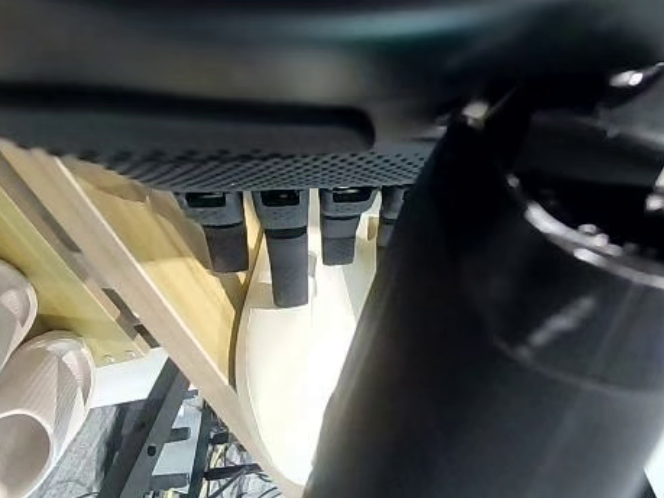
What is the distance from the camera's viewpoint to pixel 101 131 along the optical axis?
0.062m

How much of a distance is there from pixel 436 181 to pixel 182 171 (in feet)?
0.163

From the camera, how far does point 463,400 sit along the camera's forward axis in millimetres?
61

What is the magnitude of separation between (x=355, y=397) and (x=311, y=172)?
4.2 cm

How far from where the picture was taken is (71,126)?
0.200 ft

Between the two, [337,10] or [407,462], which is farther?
[407,462]

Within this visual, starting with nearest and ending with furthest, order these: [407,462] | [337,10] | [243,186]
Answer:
[337,10] → [407,462] → [243,186]

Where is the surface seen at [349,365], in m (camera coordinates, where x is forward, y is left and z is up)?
(0.080, -0.003, -0.021)

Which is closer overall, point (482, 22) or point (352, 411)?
point (482, 22)

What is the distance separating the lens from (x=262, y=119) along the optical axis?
0.201ft

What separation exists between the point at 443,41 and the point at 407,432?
0.178ft

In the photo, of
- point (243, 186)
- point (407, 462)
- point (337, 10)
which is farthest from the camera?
point (243, 186)

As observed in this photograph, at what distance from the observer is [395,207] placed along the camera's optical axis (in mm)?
127

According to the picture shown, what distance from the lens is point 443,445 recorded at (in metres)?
0.064

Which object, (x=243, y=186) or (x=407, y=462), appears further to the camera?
(x=243, y=186)

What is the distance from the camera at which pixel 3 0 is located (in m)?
0.047

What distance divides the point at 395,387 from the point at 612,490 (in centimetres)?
3.4

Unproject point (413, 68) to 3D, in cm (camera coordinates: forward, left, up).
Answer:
(5.4, -1.0, 2.3)

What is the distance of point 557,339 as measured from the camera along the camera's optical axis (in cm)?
5.3

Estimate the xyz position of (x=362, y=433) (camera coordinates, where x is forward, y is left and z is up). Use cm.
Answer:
(7.4, -0.5, -3.0)

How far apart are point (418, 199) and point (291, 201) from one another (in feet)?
0.209

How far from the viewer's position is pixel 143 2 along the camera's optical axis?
47mm
